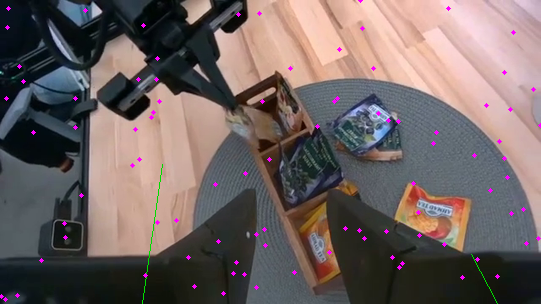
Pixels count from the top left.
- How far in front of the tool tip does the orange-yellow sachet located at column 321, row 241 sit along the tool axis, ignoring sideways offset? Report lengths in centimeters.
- Roughly 12.9 cm.
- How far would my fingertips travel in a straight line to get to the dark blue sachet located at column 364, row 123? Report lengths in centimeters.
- The fingertips are 25.5 cm from the dark blue sachet located at column 364, row 123.
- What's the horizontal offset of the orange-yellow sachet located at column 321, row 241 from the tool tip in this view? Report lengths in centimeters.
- From here, 4.3 cm to the right.
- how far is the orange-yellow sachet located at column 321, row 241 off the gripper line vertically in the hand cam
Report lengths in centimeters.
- Moving 12.2 cm down aligns it.
